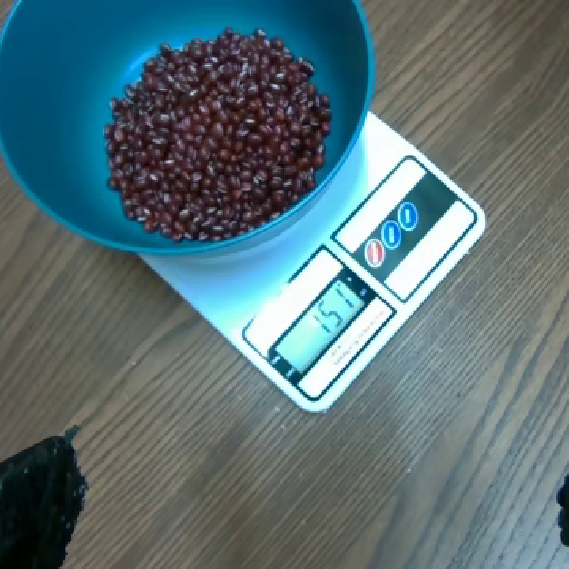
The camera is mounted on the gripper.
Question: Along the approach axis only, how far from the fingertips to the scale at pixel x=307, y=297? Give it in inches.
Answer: roughly 7.1 in

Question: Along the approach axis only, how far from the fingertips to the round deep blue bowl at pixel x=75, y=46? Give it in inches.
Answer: roughly 8.3 in

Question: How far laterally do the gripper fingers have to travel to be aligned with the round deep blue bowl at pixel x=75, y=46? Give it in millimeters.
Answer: left: 130 mm

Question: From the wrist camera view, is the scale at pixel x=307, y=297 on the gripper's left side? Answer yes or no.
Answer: yes

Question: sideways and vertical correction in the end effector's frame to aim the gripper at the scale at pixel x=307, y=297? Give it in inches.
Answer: left: 0.5 in, down: 2.3 in

